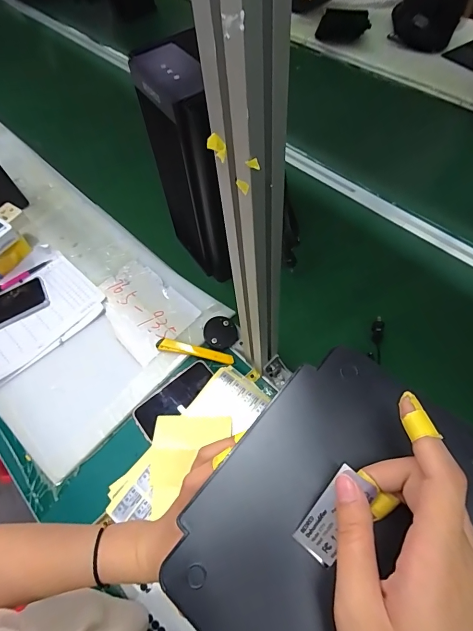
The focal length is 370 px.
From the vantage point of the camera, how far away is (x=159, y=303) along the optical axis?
2.345 feet

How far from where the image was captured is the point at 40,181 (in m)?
0.96

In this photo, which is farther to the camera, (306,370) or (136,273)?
(136,273)

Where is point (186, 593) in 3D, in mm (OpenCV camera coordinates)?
(-28, 156, 205)

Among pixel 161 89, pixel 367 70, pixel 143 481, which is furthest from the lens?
pixel 367 70

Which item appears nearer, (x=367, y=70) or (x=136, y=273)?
(x=136, y=273)

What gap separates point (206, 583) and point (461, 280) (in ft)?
2.15

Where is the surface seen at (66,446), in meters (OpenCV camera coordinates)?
(-0.279, 0.216, 0.598)

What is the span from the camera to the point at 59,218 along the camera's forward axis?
87.0 centimetres

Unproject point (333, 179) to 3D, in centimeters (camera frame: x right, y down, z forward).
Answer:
(22.3, -31.2, 86.7)

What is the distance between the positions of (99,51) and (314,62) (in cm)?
83.0

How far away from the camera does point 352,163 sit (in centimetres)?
116.3

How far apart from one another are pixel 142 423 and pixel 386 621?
0.50m

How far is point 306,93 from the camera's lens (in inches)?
44.11

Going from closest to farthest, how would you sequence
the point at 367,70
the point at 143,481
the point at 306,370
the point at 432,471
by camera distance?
the point at 432,471, the point at 306,370, the point at 143,481, the point at 367,70

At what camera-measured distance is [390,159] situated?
1123 millimetres

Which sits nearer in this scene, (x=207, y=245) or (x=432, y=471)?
(x=432, y=471)

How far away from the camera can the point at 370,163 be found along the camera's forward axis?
1150 millimetres

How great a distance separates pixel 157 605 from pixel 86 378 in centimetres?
36.4

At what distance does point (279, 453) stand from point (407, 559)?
94 millimetres

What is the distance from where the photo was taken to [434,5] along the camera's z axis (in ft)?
3.48

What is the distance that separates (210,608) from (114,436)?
44.4 cm

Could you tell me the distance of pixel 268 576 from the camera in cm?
21.0
